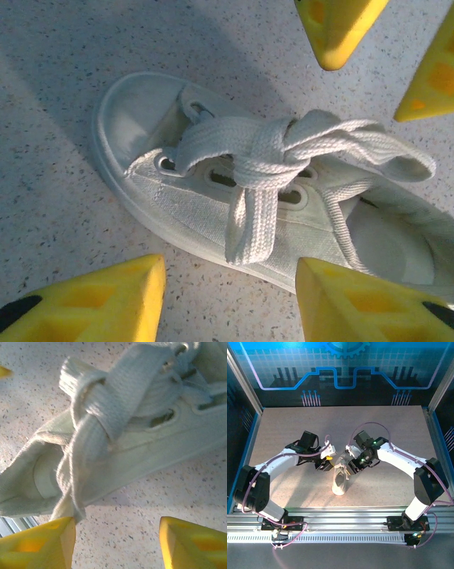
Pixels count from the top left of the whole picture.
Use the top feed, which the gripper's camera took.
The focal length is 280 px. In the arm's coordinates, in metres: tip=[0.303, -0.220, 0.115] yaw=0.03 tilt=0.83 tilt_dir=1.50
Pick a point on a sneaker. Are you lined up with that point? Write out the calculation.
Sneaker: at (192, 206)
Spot straight below the gripper: (217, 272)
Error right in the image ≈ -0.016 m
Error up in the image ≈ 0.034 m
Image right, in the arm's axes = (cos(yaw), sin(yaw)) = (cos(0.03), sin(0.03)) = (1.000, 0.030)
Image up, in the arm's axes = (-sin(yaw), cos(yaw)) = (-0.030, 1.000)
Move = error right × image right + error up × image up = -0.016 × (1.000, 0.030) + 0.034 × (-0.030, 1.000) = (-0.017, 0.034) m
Target = tip + move = (0.303, -0.220) + (-0.017, 0.034) = (0.286, -0.186) m
Distance to move = √((-0.017)² + 0.034²) = 0.038 m
Lined up (within 0.02 m)? 0.038 ≥ 0.02, so no
